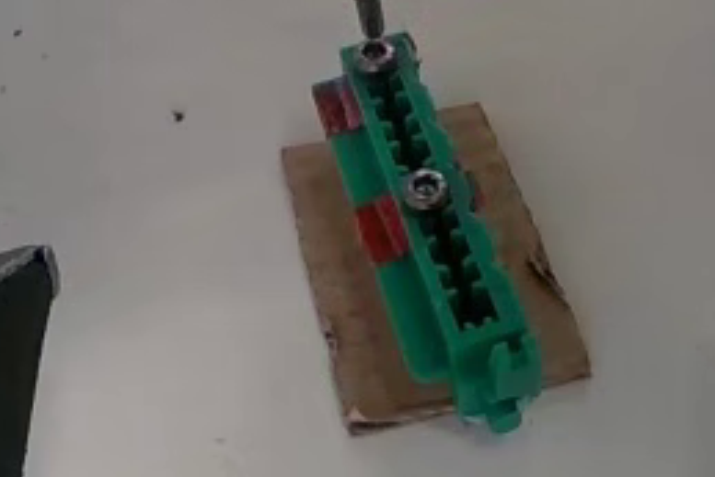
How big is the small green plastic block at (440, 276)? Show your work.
Real size ≈ 4.9 cm
Edges: (349, 49), (502, 430)
Size in the image = sqrt((502 - 349)^2 + (430 - 49)^2) = 411 px
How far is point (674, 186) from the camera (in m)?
0.137
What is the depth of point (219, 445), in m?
0.122
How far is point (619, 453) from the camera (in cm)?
11.8
